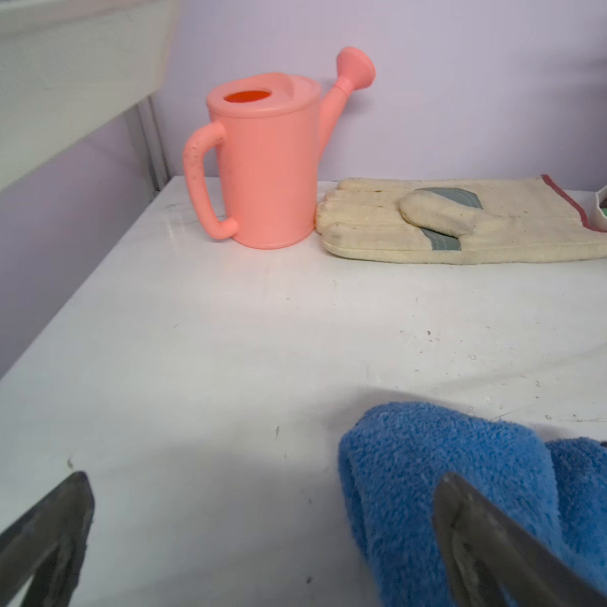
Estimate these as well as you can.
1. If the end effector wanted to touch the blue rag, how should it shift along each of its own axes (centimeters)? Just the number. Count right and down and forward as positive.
[+13.4, +5.1, +1.9]
